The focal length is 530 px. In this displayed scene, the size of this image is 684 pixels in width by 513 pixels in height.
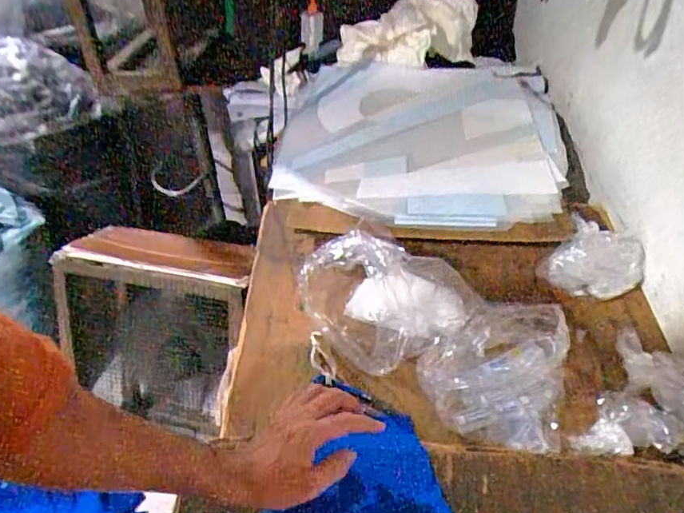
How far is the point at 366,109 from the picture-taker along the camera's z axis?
110.3cm

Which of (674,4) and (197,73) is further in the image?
(197,73)

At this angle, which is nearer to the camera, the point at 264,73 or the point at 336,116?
the point at 336,116

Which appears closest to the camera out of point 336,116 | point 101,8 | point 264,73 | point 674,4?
point 674,4

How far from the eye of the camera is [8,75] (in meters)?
1.351

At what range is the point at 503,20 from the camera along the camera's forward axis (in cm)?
143.2

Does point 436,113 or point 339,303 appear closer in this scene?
point 339,303

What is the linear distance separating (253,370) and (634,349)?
0.514 m

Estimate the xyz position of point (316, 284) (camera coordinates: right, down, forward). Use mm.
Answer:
(-39, 42, 803)

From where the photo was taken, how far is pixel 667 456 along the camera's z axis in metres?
0.598

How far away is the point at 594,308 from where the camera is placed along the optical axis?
0.785 metres

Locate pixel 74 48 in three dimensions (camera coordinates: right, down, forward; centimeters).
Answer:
(-70.5, -54.9, 141.1)

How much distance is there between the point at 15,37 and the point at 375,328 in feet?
4.609

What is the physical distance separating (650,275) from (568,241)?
13.1 cm

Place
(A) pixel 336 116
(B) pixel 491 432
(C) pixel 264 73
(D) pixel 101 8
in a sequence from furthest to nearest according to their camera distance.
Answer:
(D) pixel 101 8, (C) pixel 264 73, (A) pixel 336 116, (B) pixel 491 432

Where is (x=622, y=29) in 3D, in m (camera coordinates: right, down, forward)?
(0.493, -0.399, 0.933)

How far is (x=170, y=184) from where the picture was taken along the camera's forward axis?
1.744 meters

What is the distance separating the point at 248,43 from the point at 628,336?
103.1 cm

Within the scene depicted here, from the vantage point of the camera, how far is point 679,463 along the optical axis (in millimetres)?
590

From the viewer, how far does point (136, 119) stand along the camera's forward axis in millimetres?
1490

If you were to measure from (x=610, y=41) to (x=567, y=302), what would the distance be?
21.14 inches

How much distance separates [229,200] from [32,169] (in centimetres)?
76.2

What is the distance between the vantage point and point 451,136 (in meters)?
1.014
